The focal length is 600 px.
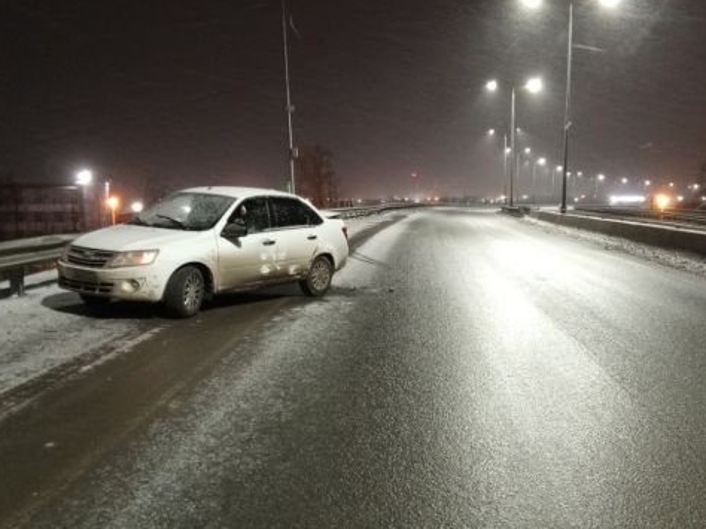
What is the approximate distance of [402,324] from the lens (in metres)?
7.80

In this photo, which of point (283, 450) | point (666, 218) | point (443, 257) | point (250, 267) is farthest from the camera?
point (666, 218)

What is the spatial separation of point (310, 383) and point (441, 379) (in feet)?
3.90

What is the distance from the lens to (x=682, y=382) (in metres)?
5.22

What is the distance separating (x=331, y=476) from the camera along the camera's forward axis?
350cm

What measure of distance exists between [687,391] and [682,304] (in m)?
4.78

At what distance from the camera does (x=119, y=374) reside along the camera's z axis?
5644 mm

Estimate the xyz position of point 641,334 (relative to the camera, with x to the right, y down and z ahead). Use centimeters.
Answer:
(352, 86, 705)

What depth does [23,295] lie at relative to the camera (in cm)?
992

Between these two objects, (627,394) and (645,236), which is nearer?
(627,394)

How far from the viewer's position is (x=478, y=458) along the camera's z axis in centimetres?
372

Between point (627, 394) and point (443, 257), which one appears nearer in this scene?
point (627, 394)

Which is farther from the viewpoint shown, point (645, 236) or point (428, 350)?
point (645, 236)

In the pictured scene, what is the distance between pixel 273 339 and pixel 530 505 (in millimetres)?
4387

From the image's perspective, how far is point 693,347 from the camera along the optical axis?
6419 millimetres

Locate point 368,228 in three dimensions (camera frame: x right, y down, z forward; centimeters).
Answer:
(84, -184, 3101)

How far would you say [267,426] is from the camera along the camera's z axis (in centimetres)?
430

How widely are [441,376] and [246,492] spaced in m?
2.61

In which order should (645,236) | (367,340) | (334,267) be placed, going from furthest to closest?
1. (645,236)
2. (334,267)
3. (367,340)

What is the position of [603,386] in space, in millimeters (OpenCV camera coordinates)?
(2209, 1076, 5096)

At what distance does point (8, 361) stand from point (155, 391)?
6.59ft

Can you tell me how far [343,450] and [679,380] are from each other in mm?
3357

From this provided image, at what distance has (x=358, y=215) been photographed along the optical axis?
4359cm
